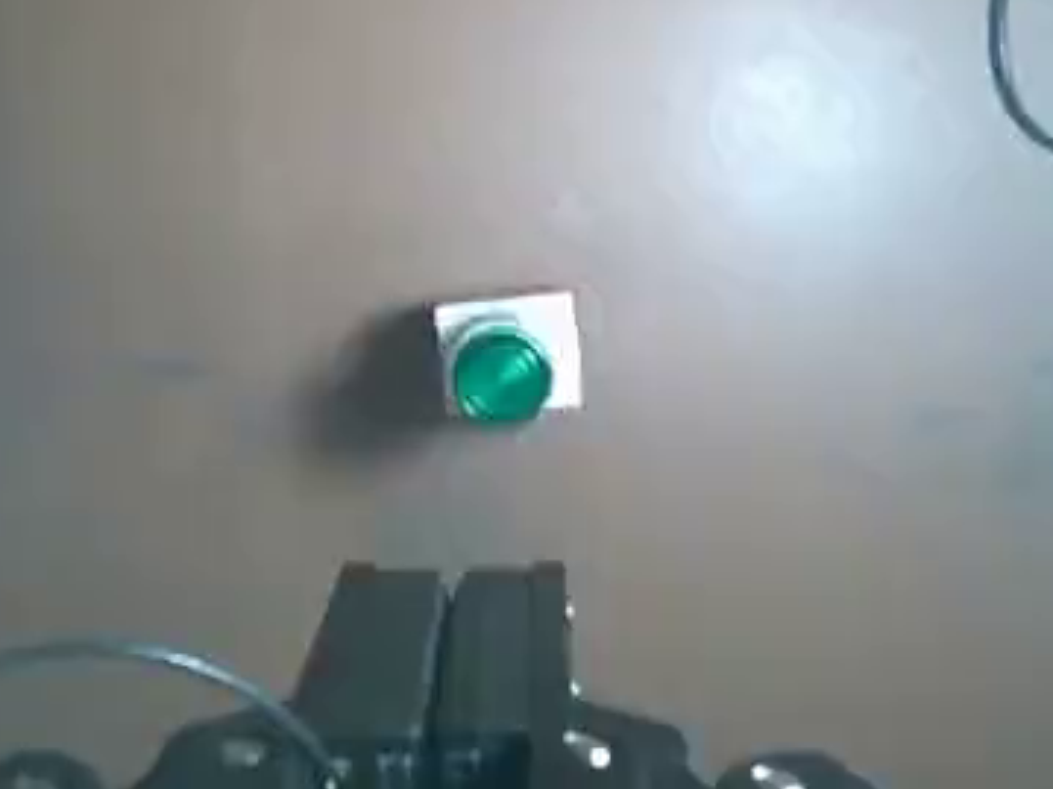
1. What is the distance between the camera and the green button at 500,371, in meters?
Roughly 0.268 meters from the viewpoint.
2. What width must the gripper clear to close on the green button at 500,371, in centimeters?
About 2.3 centimeters, judging by the image.
